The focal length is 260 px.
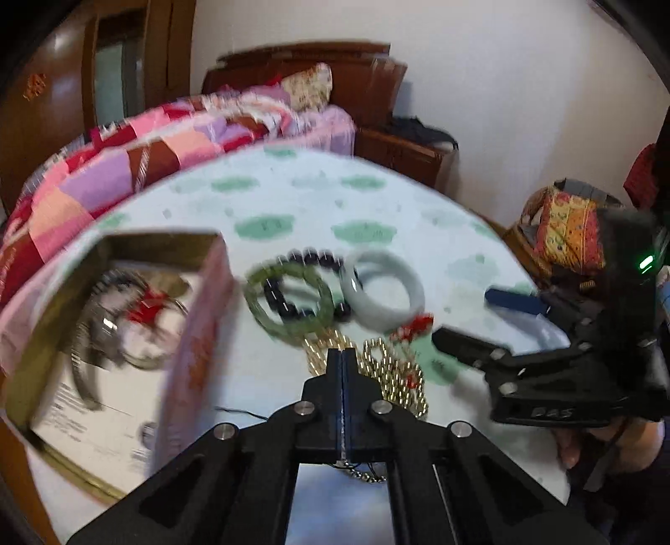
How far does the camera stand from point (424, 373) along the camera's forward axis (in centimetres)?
16.6

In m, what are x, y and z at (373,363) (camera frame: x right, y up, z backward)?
(0.024, -0.050, -0.166)

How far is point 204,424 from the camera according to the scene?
12.2 cm

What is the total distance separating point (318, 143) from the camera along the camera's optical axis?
1.108 metres

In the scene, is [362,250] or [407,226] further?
[407,226]

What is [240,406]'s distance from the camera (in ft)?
0.444

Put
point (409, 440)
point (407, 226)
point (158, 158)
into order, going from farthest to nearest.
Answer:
point (158, 158) → point (407, 226) → point (409, 440)

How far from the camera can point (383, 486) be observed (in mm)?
110

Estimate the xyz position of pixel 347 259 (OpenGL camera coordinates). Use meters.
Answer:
(0.008, 0.023, -0.200)

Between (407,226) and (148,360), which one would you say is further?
(407,226)

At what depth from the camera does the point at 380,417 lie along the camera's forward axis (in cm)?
7.6

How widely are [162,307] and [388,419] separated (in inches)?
7.32

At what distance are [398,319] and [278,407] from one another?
0.101 metres

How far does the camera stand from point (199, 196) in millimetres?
293

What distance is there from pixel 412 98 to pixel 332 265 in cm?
166.8

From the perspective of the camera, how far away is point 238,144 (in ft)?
2.787

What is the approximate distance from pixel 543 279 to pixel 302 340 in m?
0.845

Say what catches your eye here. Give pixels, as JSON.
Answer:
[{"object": "thin black cord", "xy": [247, 412]}]
